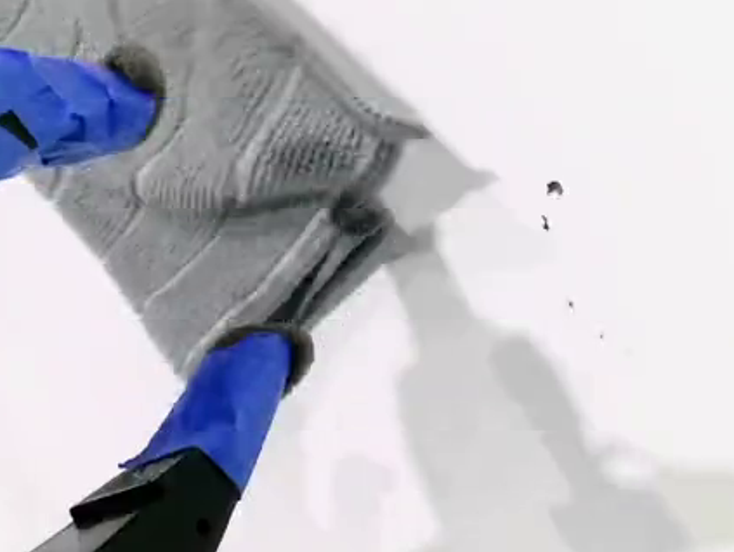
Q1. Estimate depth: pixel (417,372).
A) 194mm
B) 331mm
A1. A

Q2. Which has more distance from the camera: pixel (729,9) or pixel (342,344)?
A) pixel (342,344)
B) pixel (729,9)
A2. A

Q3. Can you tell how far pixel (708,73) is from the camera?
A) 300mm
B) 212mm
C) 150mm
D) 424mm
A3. C

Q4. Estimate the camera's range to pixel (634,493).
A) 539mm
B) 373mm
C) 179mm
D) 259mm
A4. C

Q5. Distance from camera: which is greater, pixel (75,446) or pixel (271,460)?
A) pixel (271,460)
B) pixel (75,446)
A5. B

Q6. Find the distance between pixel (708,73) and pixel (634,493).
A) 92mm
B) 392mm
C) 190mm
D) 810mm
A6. A

